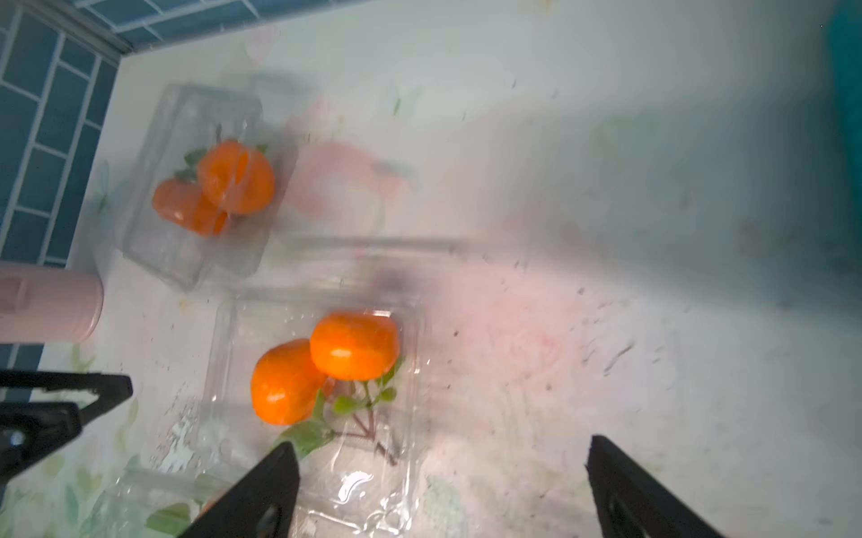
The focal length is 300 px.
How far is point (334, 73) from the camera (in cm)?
34.9
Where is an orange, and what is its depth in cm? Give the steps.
Location: (354, 340)
Edge pixels: (310, 345), (399, 347)
Size in the image = sqrt((399 - 310)**2 + (347 - 345)**2) = 89 px
Real size ~ 6.5 cm
Depth = focal length * real size / size in the image = 300 * 6.5 / 89 = 21.9 cm
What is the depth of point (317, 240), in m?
0.314
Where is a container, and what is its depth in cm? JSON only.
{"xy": [357, 486], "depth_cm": 25.4}
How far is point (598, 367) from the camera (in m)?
0.213
